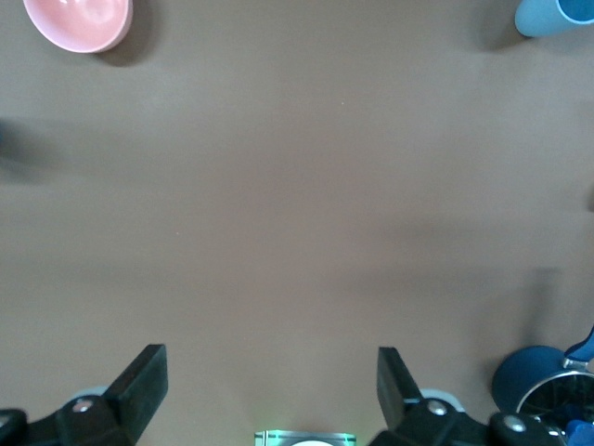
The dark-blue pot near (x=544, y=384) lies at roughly 57.1 centimeters from the camera.
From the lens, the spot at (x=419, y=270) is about 61.2 centimeters away.
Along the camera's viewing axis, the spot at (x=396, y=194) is 57.9 centimeters out.
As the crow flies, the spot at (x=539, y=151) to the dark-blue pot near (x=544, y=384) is 37.2 centimeters.
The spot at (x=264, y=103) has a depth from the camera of 54.5 centimeters.
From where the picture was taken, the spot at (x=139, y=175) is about 57.2 centimeters away.
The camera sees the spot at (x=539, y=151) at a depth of 56.2 centimeters.
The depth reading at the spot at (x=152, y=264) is 61.0 centimeters.
